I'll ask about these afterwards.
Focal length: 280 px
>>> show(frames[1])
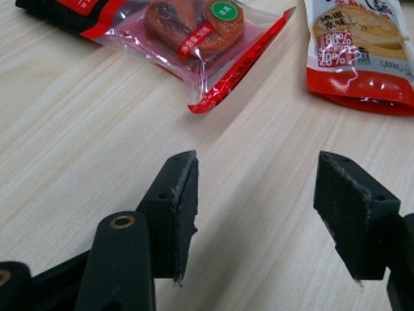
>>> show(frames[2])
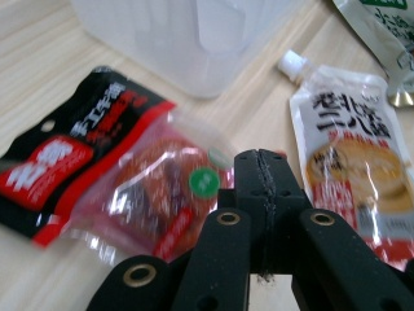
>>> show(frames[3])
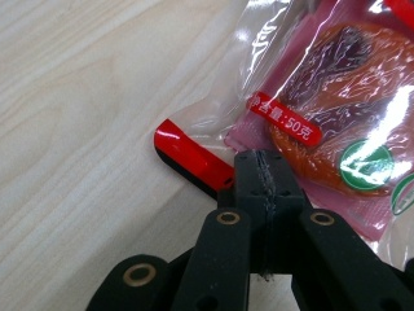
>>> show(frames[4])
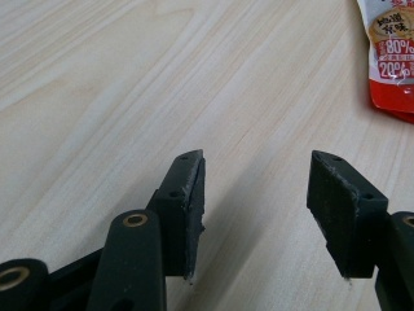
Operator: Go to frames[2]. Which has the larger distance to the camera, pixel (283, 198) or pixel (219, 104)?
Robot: pixel (219, 104)
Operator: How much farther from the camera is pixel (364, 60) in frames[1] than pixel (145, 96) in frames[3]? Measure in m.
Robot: 0.050
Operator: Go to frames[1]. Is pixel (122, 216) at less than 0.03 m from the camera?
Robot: nope
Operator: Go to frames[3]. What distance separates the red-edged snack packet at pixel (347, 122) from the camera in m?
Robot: 0.096
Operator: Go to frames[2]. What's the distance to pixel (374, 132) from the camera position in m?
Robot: 0.190
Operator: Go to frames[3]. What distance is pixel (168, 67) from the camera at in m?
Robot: 0.128
